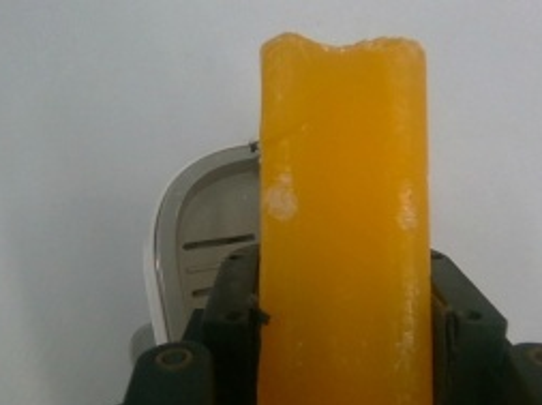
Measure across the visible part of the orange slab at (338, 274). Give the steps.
Physical span ≈ 3.0 cm
Edge pixels: (260, 274), (429, 274)
Span in pixels = 429 - 260 = 169 px
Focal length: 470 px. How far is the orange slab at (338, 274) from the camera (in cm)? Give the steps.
Depth = focal length · physical span / span in pixels = 470 · 3.0 / 169 = 8.3 cm
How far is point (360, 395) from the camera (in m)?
0.08
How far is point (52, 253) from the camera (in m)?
0.20
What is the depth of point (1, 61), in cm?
20.3
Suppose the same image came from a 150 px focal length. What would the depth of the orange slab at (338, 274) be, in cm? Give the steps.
Depth = focal length · physical span / span in pixels = 150 · 3.0 / 169 = 2.7 cm
